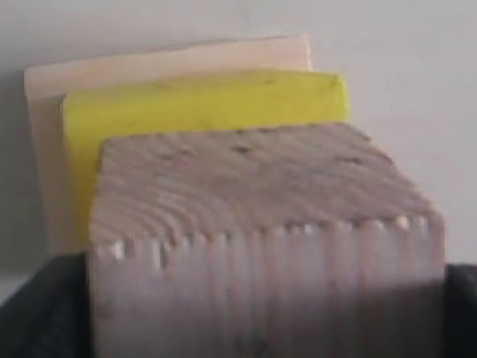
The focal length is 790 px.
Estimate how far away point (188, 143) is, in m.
0.135
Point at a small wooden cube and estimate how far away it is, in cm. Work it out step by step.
Location: (267, 259)
Edges: (96, 327), (440, 327)
Apparent size = 440 - 96 = 344 px
Physical size ≈ 4.6 cm
Distance = focal length · physical size / apparent size = 790 · 4.6 / 344 = 10.6 cm
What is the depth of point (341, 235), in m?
0.103
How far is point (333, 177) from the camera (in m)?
0.118
